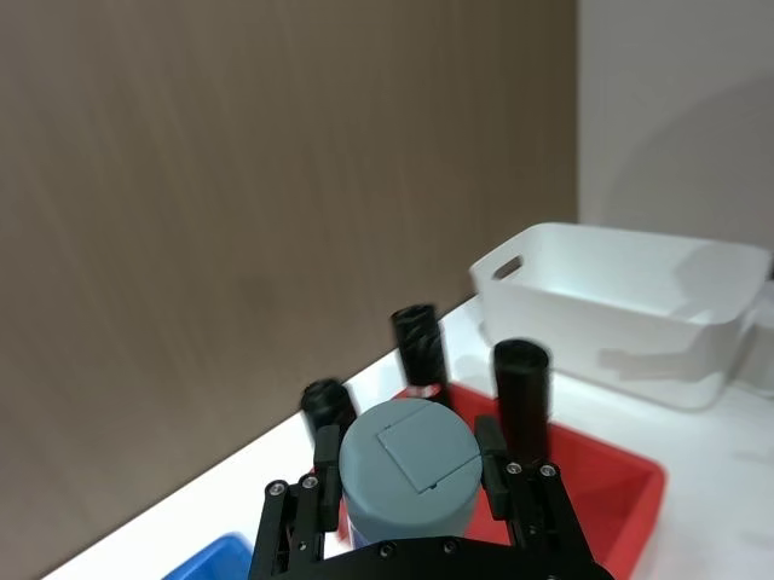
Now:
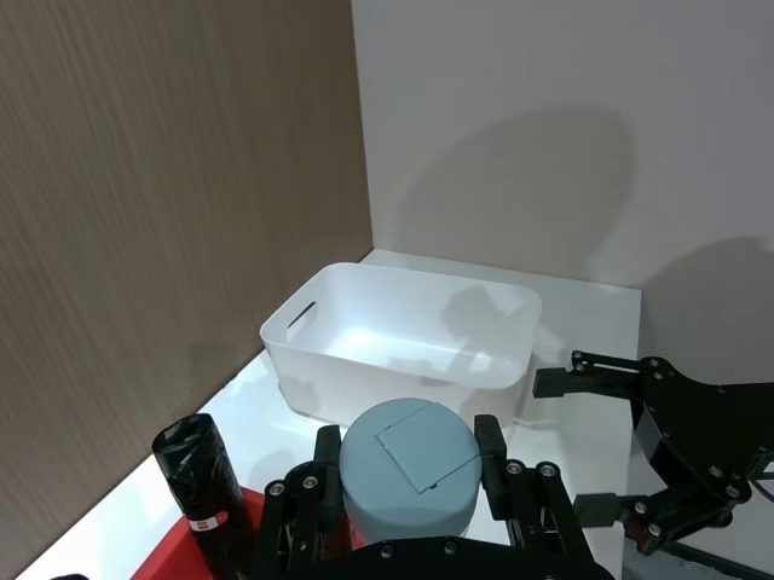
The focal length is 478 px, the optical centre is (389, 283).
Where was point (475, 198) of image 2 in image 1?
[700, 172]
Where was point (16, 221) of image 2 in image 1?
[311, 153]
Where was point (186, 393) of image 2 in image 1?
hidden
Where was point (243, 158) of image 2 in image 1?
[469, 124]
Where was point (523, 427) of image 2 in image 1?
[738, 392]
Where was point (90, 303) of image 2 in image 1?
[346, 225]
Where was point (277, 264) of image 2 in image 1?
[487, 224]
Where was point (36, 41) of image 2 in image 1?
[339, 23]
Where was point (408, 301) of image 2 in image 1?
[614, 263]
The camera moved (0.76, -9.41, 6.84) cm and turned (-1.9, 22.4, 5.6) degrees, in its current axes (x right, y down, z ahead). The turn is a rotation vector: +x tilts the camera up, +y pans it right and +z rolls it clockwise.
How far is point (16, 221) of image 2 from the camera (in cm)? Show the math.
In image 1: (311, 153)
Lens distortion: small
Without the rotation = (311, 153) rotated by (1.9, -22.4, -5.6) degrees = (76, 132)
Disparity in y = 132 - 221 = -89 px
Pixels from centre = 132 - 283 = -151 px
Depth = (focal length × move down - pixels from centre × move ahead) / disparity = (478 × (-9.41) - (-151) × 6.84) / (-89) = (-4497.98 - (-1032.84)) / (-89) = -3465.14 / (-89) = 38.9 cm
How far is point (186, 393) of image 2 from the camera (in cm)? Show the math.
In image 1: hidden, so can't triangulate
Depth ≈ 58.8 cm
